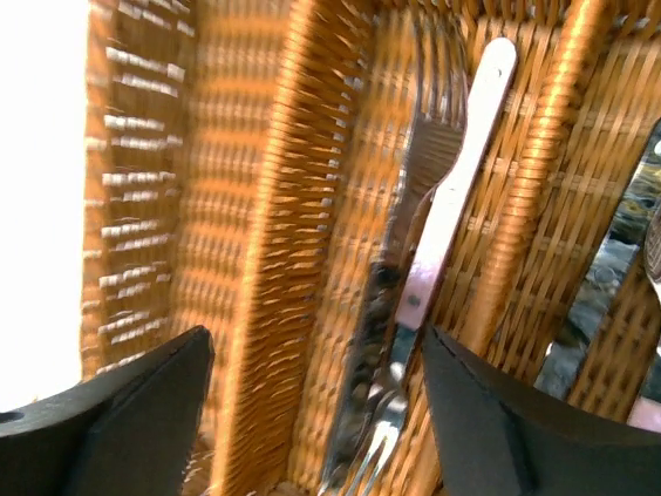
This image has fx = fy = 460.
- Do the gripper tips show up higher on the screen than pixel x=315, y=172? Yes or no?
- no
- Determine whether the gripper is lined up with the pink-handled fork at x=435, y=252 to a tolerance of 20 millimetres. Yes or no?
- no
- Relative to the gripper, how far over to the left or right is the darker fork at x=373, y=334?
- 22 millimetres to the right
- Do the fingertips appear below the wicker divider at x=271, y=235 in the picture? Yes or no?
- yes
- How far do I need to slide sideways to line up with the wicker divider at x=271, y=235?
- 20 millimetres to the left
